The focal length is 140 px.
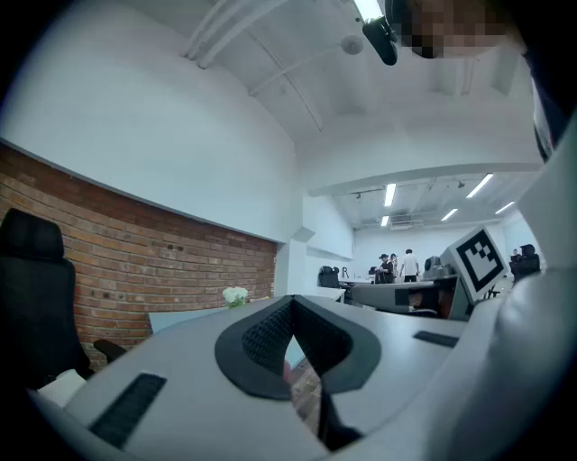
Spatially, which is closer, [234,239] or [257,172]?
[234,239]

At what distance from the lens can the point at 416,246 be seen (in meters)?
4.526

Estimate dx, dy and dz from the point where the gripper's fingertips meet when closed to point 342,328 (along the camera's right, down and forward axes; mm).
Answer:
(18, -2, -52)

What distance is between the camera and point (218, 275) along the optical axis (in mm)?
1014

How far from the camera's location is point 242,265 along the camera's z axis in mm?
1239

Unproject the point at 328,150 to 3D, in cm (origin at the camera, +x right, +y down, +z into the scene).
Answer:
(53.6, -110.1, 175.3)

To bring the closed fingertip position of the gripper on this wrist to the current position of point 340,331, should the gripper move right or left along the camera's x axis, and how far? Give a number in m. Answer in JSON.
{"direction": "right", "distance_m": 0.017}

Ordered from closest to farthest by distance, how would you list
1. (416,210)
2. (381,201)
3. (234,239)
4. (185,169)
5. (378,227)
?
(185,169) → (234,239) → (381,201) → (416,210) → (378,227)

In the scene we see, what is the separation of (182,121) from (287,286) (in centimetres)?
181.0

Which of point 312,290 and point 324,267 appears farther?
point 324,267

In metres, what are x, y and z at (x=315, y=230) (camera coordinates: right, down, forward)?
(0.334, 0.029, 1.858)

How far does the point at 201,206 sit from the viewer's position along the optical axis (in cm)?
83.1

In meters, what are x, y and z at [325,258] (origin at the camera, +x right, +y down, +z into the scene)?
(0.804, 0.732, 3.116)

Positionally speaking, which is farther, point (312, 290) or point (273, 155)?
point (312, 290)

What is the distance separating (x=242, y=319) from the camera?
7.0 centimetres

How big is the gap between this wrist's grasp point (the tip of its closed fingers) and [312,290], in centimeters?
221.0

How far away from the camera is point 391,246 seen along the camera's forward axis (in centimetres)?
503.5

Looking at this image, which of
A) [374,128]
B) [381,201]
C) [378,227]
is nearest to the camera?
[374,128]

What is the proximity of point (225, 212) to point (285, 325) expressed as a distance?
104.9 centimetres

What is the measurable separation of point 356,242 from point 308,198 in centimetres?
494.6

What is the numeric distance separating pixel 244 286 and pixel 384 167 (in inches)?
76.76

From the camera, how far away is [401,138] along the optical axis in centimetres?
122.9

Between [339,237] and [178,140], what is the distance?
3849 mm

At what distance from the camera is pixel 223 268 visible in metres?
1.056

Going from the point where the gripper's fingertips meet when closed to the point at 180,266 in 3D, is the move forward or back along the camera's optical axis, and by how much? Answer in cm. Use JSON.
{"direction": "forward", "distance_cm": 66.3}

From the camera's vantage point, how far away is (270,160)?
5.018 ft

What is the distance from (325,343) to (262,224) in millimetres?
1299
